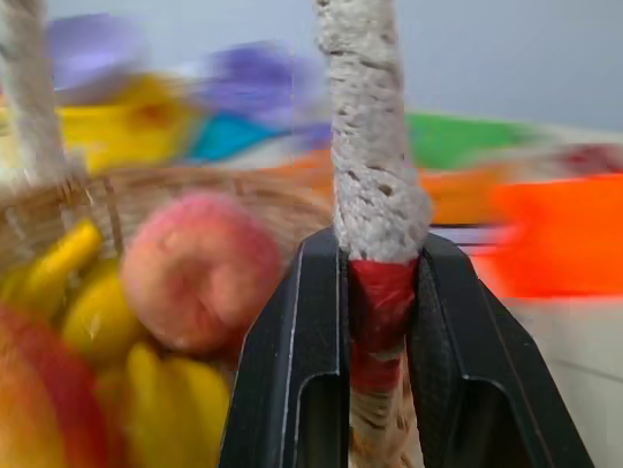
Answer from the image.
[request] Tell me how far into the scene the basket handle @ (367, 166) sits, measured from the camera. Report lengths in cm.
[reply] 7.3 centimeters
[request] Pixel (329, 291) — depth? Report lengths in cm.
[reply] 6.9 centimeters
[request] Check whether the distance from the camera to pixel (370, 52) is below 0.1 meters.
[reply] yes
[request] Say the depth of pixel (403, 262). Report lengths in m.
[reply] 0.075 meters
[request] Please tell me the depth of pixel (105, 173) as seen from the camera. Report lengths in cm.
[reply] 24.5 centimeters
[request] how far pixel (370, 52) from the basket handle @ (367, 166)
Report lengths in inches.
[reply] 0.7 inches
